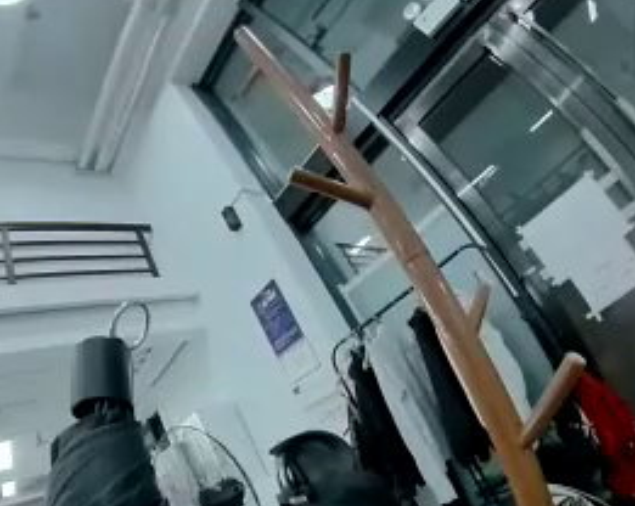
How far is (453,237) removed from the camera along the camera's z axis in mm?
2021

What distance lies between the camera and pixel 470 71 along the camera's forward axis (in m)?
1.955

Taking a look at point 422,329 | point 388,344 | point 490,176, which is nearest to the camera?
point 422,329

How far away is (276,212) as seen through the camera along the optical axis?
101.81 inches

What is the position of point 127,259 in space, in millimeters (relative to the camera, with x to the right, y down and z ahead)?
(-1603, -5, 2907)

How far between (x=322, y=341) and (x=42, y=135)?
140.66 inches

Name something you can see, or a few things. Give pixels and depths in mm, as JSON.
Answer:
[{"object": "stand", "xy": [426, 295], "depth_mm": 359}, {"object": "umbrella", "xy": [93, 465], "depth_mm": 143}]

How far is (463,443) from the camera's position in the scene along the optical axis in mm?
1259

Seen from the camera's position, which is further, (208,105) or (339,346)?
(208,105)

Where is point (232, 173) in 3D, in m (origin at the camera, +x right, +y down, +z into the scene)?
(-0.576, -0.567, 2.586)

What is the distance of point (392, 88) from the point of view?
2.145 m

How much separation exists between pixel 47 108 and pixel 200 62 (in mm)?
1655

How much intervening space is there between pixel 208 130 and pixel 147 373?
2.256 metres

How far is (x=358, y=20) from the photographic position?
8.050 feet

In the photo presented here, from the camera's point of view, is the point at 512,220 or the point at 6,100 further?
the point at 6,100

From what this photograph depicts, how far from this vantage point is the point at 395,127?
7.241 feet

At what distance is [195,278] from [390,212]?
8.655 ft

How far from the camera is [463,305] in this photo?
1.591m
